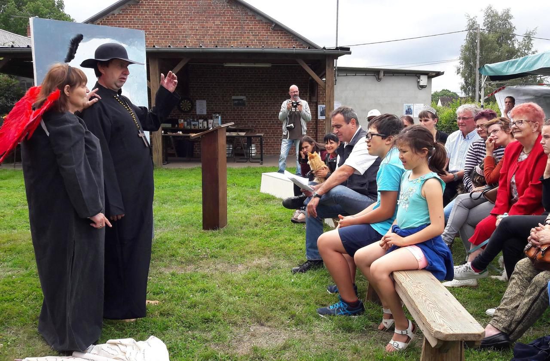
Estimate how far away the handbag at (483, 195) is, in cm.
406.6
